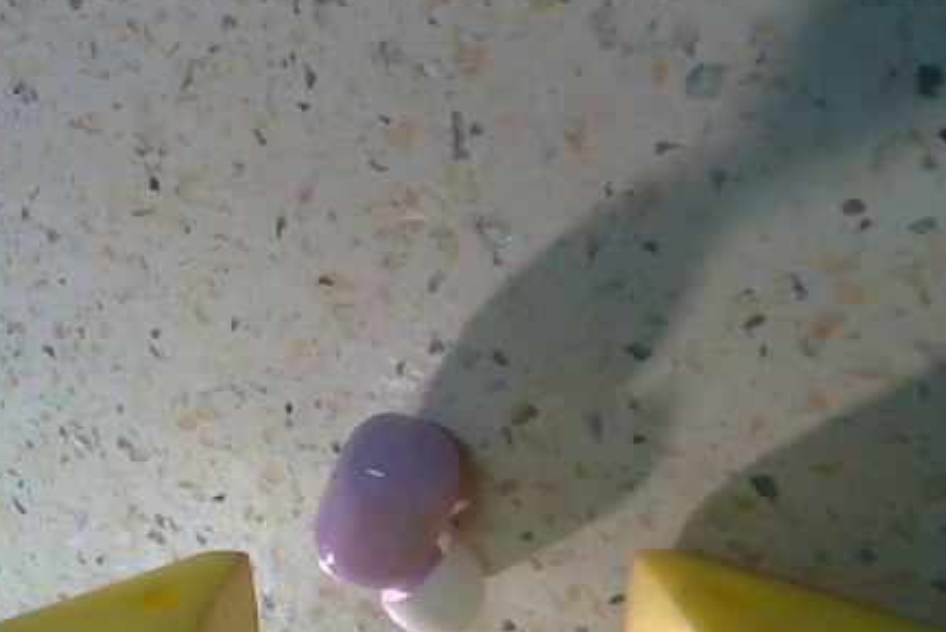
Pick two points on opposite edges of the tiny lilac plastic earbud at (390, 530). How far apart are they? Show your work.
True size ≈ 1.5 cm
Opposite edges: (317, 545), (450, 519)
Apparent size = √((450 − 317)² + (545 − 519)²) = 136 px
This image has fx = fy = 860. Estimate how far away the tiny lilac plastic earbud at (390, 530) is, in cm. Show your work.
Depth = focal length × true size ÷ apparent size = 860 × 1.5 ÷ 136 = 9.5 cm
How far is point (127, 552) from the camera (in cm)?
14.0
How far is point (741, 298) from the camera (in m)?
0.080
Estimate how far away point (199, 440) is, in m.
0.124
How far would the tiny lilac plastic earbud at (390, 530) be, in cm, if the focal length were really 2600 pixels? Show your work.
Depth = focal length × true size ÷ apparent size = 2600 × 1.5 ÷ 136 = 28.7 cm
